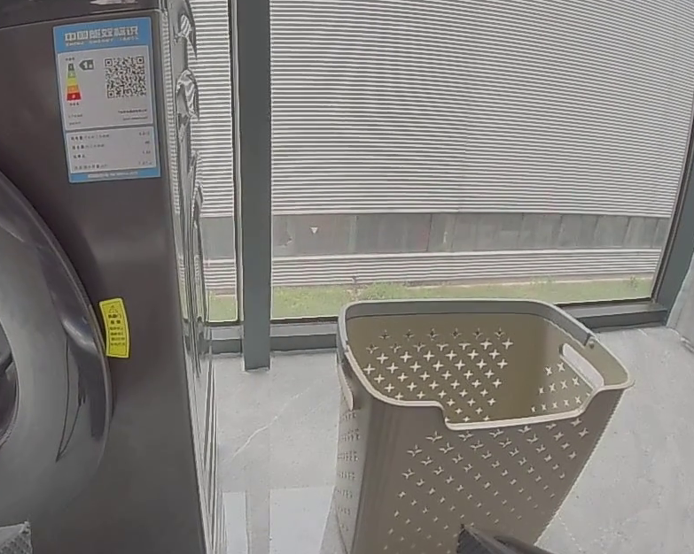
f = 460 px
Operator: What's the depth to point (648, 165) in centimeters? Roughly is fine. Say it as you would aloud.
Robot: one hundred thirty-seven centimetres
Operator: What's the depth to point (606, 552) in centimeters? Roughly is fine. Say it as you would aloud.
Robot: sixty-nine centimetres
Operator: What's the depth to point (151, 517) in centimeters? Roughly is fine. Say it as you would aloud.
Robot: forty-two centimetres
